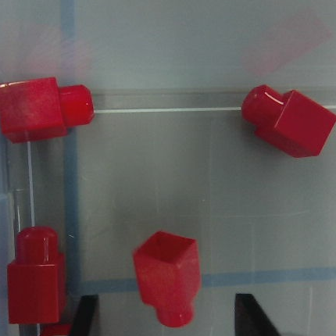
<question>To get my fingers lined up with the red block seen at (166,279), which way and how far do I move sideways? Give it in m. Answer in JSON. Use signs: + is left.</question>
<answer>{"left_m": -0.004}</answer>
